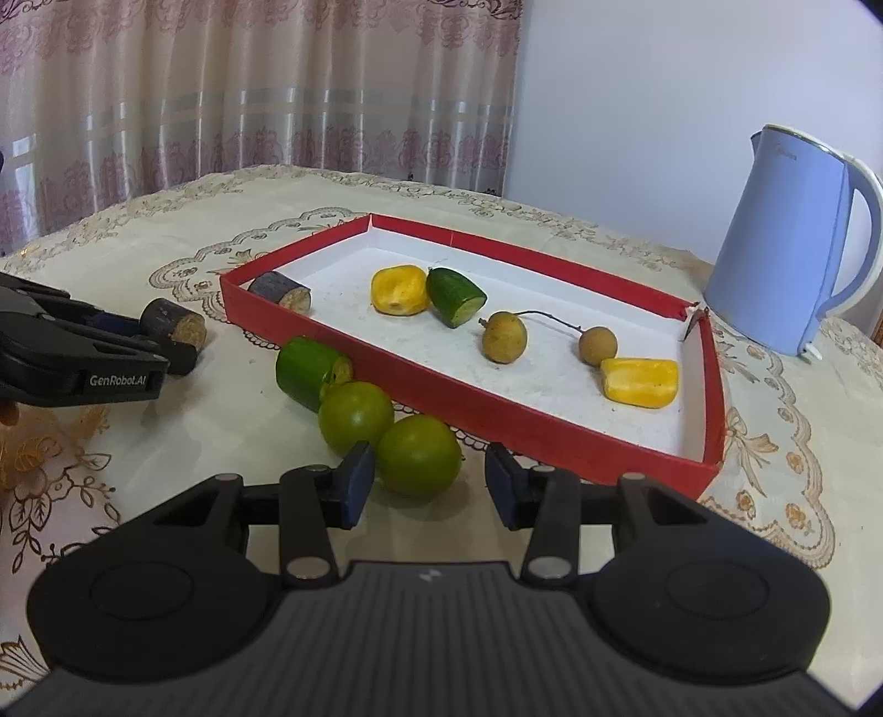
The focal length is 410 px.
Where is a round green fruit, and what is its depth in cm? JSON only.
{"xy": [419, 454], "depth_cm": 15.8}
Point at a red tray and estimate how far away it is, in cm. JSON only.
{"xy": [496, 411], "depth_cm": 18.3}
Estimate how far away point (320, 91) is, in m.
0.923
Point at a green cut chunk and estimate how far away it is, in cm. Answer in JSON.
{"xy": [309, 372], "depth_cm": 19.3}
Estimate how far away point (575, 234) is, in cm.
52.7
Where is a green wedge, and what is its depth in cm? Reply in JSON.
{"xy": [455, 294], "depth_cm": 26.6}
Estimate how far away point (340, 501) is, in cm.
8.6
